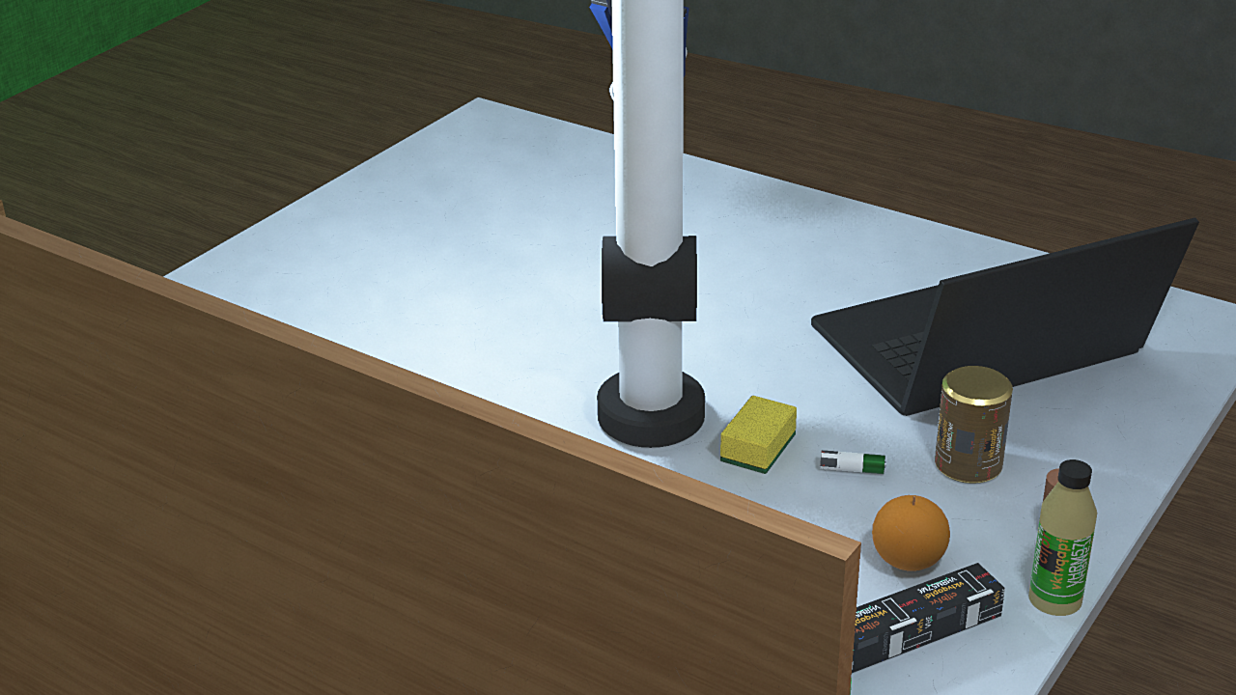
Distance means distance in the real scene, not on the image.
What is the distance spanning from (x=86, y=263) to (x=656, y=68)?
0.650 meters

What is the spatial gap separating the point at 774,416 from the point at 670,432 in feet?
0.387

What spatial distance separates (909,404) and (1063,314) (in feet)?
0.667

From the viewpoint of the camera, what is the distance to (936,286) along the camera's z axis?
2.170 metres

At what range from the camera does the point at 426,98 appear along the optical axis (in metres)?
4.847

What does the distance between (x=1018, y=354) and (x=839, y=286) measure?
31.8cm

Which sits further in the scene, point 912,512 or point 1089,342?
point 1089,342

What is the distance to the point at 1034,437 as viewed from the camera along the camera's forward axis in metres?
1.906

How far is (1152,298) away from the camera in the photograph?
1.974m

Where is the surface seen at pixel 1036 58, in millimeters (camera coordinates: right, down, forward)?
(1129, -780, 4551)

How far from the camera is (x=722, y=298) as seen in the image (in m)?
2.177

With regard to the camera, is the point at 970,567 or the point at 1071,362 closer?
the point at 970,567

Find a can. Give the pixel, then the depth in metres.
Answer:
[972,424], 1.790 metres

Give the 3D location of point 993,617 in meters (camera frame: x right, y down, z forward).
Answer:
(0.367, 0.264, 1.649)

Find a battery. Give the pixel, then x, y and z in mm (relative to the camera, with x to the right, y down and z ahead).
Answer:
(853,461), at (257, 125, 1845)

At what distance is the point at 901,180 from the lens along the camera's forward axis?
4.355 meters

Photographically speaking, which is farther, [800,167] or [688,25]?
[688,25]

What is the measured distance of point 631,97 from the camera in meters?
1.733

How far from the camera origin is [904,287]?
2193mm
